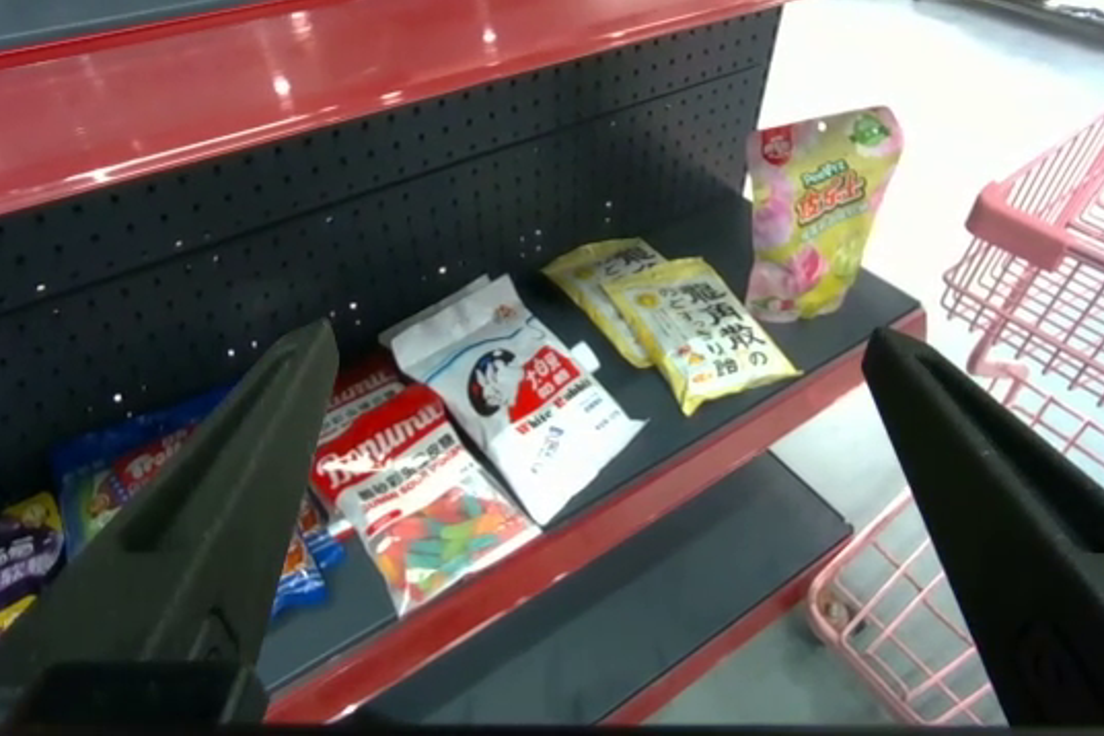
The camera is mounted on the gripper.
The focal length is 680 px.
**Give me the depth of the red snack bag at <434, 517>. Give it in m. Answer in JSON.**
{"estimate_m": 0.531}

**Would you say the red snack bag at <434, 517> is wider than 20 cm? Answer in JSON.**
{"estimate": false}

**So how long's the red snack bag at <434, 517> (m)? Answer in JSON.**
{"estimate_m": 0.159}

